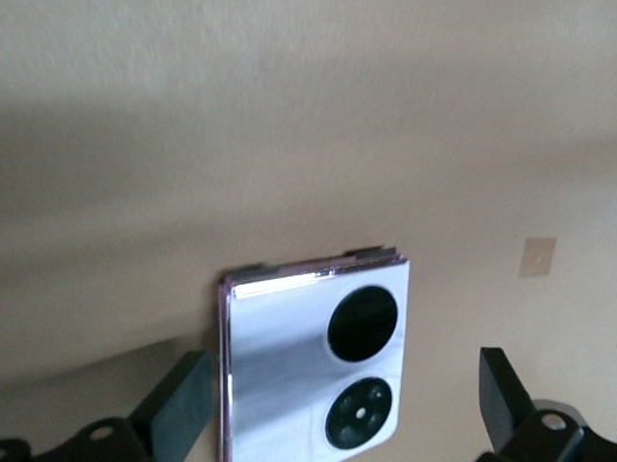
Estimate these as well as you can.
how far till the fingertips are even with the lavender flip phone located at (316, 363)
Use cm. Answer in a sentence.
The forward offset of the lavender flip phone located at (316, 363) from the gripper's fingertips along the gripper's pointing direction is 0.9 cm.
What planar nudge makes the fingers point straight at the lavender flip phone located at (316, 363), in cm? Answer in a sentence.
To aim the arm at the lavender flip phone located at (316, 363), jog it 1.3 cm to the left and 0.7 cm down.
